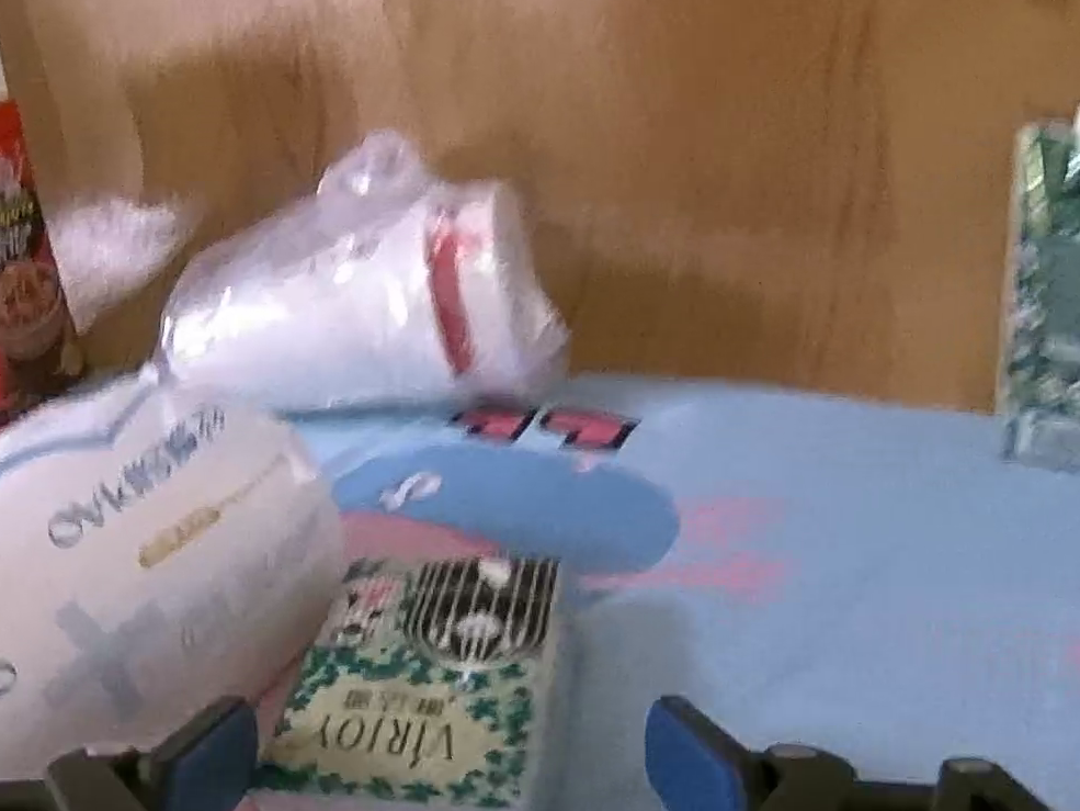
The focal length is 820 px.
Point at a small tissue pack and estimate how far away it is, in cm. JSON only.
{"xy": [420, 708], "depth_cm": 15.6}
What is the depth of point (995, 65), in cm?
22.9
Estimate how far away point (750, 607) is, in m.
0.20
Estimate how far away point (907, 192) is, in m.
0.28
